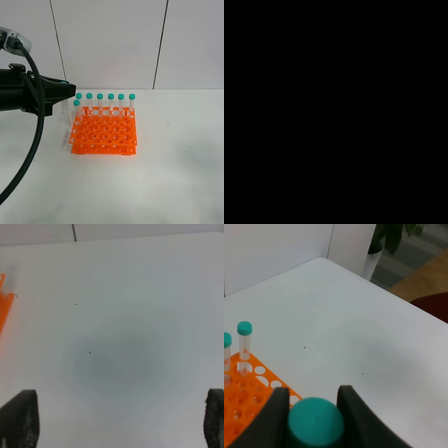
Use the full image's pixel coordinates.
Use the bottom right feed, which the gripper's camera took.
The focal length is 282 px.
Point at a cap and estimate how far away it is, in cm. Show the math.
Location: (316, 420)
Opposite edges: (288, 422), (344, 422)
Span in the image = 344 - 288 = 56 px
True span: about 2.1 cm
Depth = focal length * true span / span in the image = 282 * 2.1 / 56 = 10.6 cm
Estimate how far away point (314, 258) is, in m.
0.787
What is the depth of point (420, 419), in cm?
44.2
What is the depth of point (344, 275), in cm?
75.2
